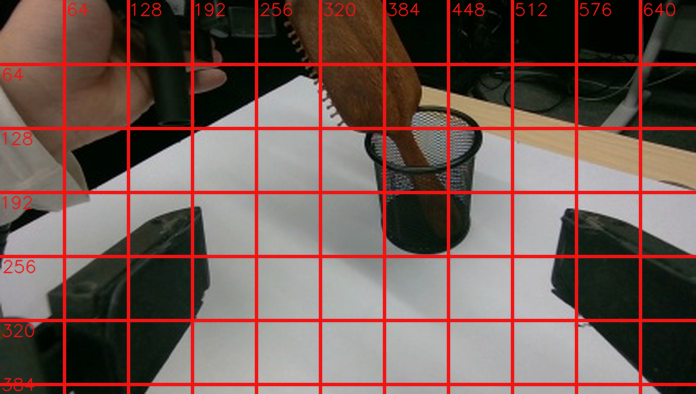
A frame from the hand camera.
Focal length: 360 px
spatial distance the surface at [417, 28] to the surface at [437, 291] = 158.3 centimeters
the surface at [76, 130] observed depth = 22.4 centimeters
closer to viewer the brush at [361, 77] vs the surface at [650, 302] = the surface at [650, 302]
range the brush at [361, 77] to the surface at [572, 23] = 155.7 centimeters
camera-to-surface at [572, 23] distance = 140.8 centimeters
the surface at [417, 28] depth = 160.9 centimeters
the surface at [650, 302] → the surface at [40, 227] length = 56.4 centimeters
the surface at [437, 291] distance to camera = 28.7 centimeters
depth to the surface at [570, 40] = 143.5 centimeters
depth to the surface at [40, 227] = 43.0 centimeters
